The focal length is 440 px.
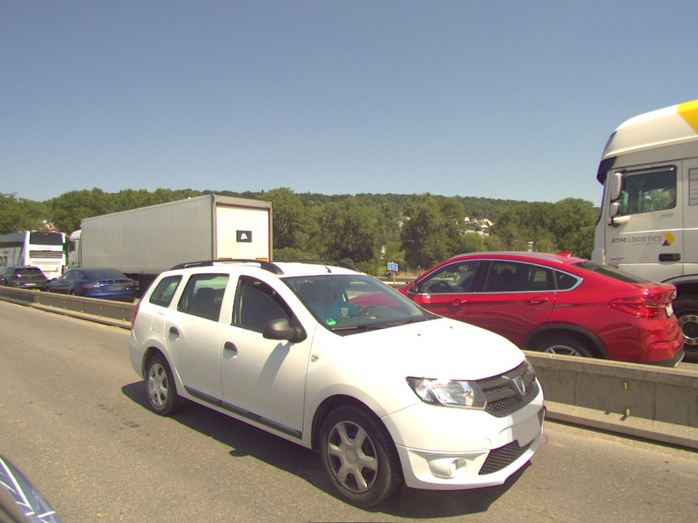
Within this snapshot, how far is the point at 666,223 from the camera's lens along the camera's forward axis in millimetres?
6467

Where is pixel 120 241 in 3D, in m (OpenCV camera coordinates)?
(-10.70, -0.91, 20.56)

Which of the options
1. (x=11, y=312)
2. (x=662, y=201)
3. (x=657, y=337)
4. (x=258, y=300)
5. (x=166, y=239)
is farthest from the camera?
(x=166, y=239)

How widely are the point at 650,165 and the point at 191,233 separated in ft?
46.5

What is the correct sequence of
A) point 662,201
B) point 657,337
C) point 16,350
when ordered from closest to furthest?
point 657,337, point 662,201, point 16,350

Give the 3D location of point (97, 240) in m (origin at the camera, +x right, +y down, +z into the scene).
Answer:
(-12.98, -1.06, 22.60)

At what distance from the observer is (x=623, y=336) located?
4.29 meters

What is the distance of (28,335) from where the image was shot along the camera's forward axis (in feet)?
31.8

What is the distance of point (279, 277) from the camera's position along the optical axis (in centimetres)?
524

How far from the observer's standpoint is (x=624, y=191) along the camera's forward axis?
6.90m

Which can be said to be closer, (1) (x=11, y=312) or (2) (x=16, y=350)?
(2) (x=16, y=350)

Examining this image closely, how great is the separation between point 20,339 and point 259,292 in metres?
6.92

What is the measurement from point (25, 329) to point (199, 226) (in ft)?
20.8

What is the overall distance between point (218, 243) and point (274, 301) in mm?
10314

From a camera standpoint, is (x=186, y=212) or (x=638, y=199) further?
(x=186, y=212)

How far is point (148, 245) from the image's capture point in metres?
18.6

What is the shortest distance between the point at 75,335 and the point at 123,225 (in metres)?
11.9

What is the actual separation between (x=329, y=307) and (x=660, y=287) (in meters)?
3.42

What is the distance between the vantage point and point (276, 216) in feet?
55.8

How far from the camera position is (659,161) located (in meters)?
6.57

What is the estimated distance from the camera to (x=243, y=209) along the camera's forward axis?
15935 mm

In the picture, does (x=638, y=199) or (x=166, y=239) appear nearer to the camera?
(x=638, y=199)

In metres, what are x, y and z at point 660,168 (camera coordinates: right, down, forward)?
(4.79, -1.40, 6.61)
